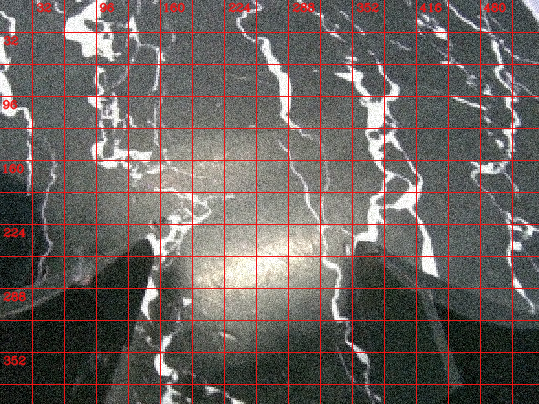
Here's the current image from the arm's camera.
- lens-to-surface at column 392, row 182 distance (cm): 17.8
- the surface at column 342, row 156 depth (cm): 18.2
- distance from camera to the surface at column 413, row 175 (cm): 17.9
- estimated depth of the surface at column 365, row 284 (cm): 13.4
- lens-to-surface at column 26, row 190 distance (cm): 18.1
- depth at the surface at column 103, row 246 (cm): 17.2
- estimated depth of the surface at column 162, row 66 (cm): 19.9
